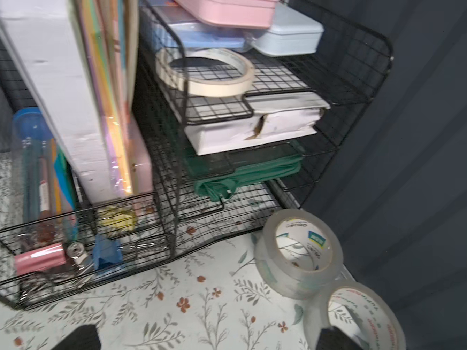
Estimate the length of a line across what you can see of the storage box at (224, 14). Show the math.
True size ≈ 8.3 cm
Edge pixels: (191, 14), (273, 14)
Size in pixels = 273 − 191 = 82 px
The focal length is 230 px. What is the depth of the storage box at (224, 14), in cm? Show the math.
Distance from the camera = focal length × true size ÷ size in pixels = 230 × 8.3 ÷ 82 = 23.3 cm
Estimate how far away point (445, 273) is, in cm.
28.8
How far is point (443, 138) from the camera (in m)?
0.257
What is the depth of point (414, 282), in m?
0.323
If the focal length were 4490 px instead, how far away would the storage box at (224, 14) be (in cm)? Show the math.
Distance from the camera = focal length × true size ÷ size in pixels = 4490 × 8.3 ÷ 82 = 454.5 cm
